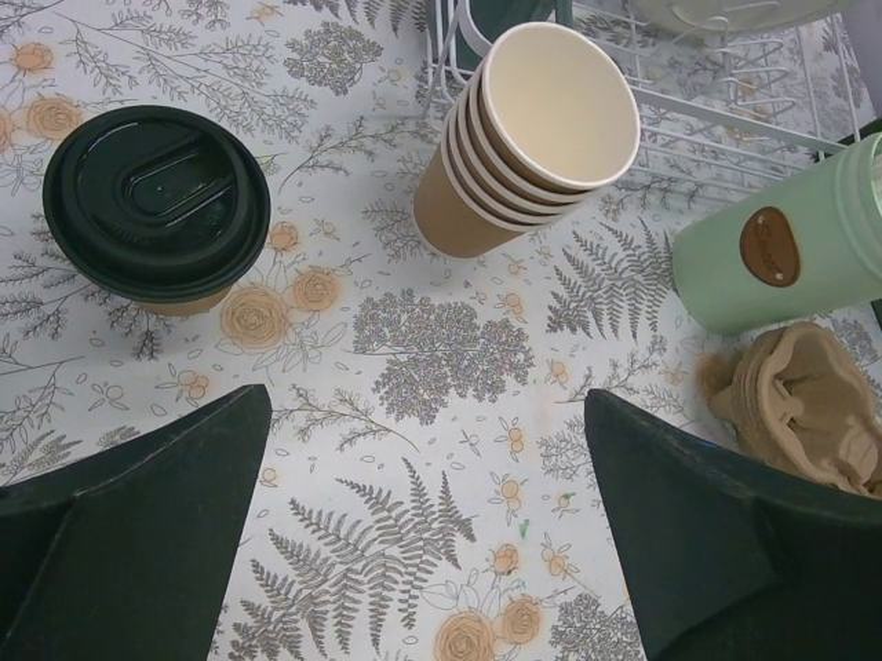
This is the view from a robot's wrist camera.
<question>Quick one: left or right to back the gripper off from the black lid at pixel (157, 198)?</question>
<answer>right</answer>
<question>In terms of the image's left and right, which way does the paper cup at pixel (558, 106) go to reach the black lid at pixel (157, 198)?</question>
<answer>left</answer>
